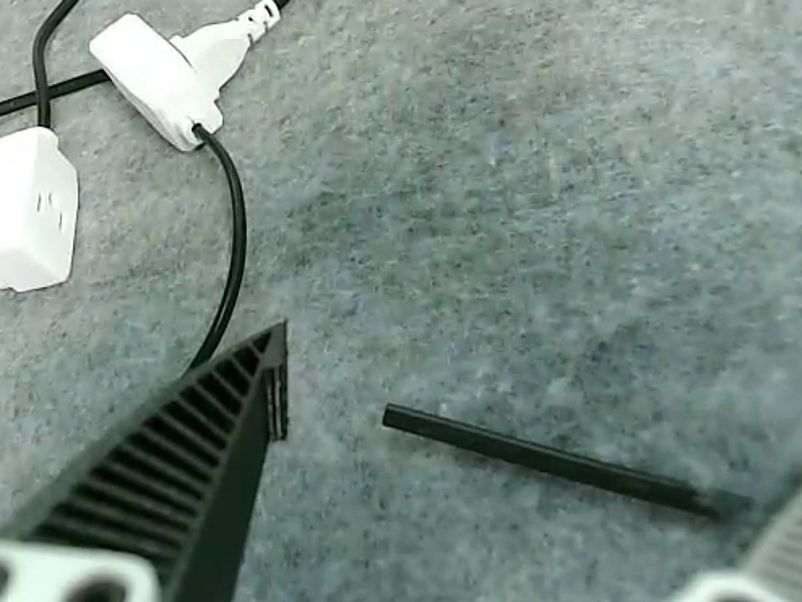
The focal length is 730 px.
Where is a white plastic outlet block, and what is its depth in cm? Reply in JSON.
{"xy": [145, 65], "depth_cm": 23.6}
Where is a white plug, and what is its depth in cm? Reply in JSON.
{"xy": [15, 244], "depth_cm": 21.9}
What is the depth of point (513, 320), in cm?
17.5
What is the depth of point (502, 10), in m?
0.23
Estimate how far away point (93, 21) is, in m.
0.31
